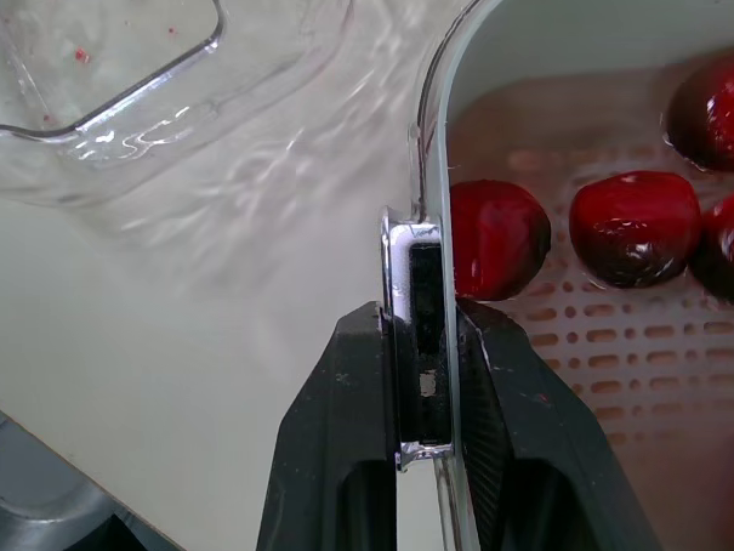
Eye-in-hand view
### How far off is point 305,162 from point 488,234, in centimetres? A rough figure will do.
About 8 centimetres, straight-line.

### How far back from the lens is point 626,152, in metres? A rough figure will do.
It's roughly 0.13 metres from the lens.

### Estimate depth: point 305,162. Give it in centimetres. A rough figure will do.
Roughly 17 centimetres.

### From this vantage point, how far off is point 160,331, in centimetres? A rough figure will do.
I'd say 17 centimetres.

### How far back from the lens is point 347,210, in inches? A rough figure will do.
6 inches from the camera.

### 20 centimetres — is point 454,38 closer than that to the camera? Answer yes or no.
yes

